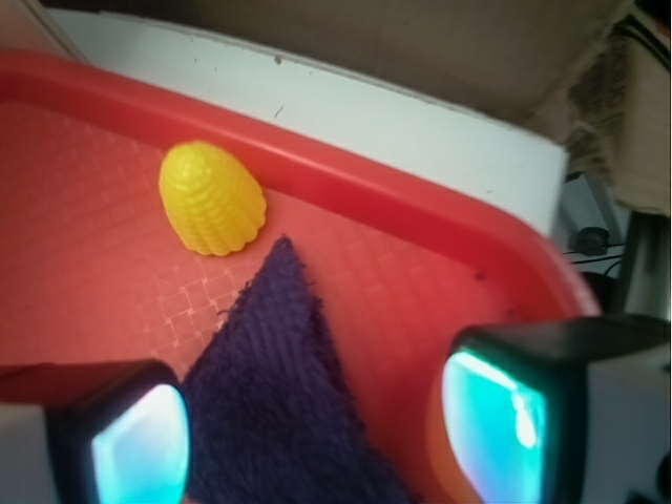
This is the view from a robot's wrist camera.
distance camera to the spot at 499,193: 13.2 cm
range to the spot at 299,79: 14.4 cm
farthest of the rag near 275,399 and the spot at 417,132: The spot at 417,132
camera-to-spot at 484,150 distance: 13.6 cm
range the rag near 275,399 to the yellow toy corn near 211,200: 5.9 cm
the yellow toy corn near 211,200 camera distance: 9.4 cm
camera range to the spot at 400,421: 11.1 cm
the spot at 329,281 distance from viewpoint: 12.1 cm
